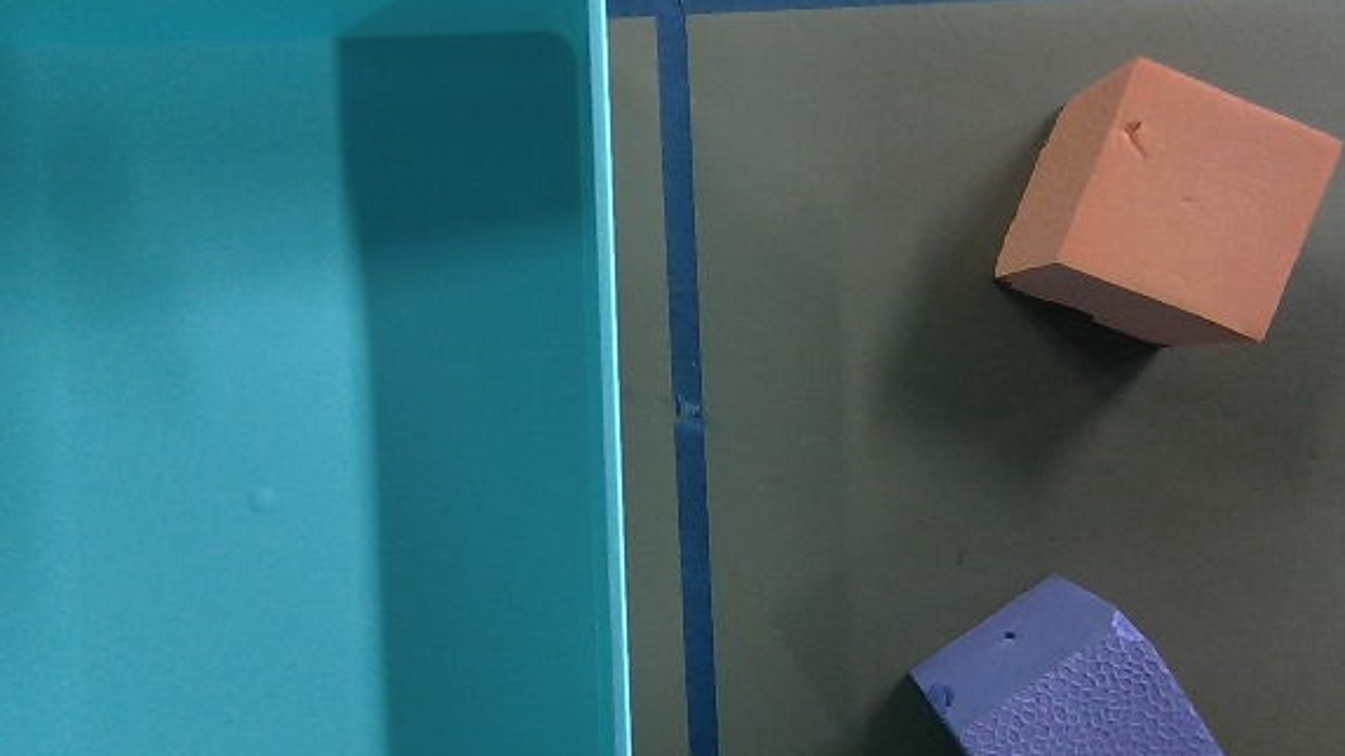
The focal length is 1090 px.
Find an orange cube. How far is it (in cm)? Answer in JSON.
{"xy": [1170, 203], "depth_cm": 30.1}
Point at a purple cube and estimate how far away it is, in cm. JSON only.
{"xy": [1055, 696], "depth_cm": 30.9}
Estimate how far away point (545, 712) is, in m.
0.37
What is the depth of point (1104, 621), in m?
0.31
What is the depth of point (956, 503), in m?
0.36
